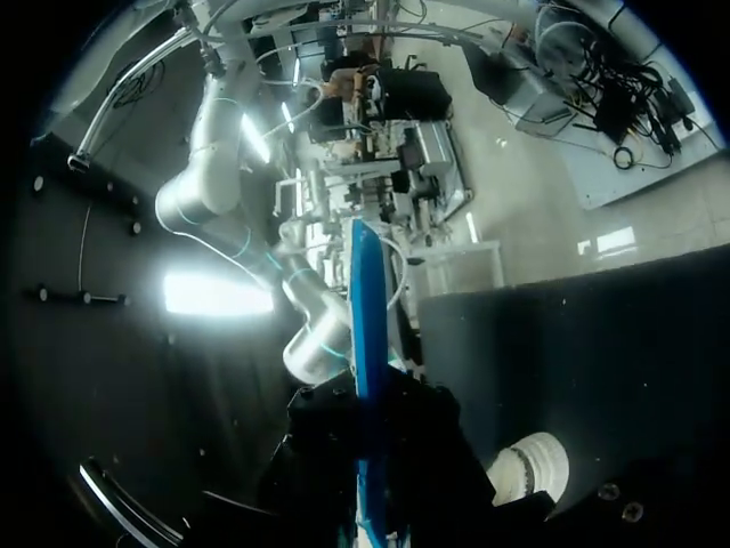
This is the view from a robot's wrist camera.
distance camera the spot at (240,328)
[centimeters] It's 363.4 cm away.
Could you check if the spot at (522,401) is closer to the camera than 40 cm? yes
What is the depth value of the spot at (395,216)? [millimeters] Maybe 3333 mm.
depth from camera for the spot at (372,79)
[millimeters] 1568 mm, roughly.
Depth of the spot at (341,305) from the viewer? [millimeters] Estimated at 440 mm.
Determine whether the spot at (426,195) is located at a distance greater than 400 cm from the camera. no
